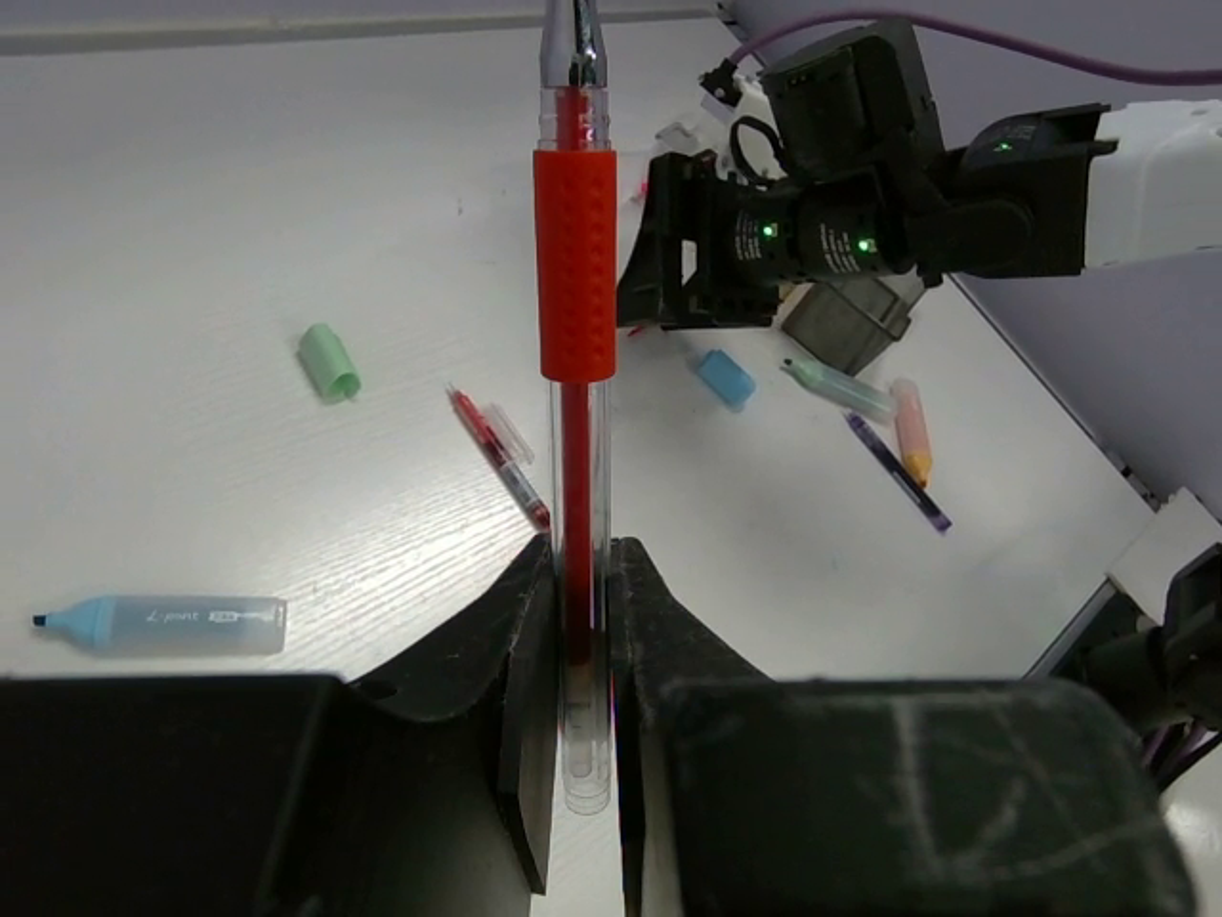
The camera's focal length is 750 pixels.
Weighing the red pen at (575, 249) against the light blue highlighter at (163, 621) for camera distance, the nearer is the red pen.
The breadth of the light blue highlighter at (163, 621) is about 2.8 centimeters.
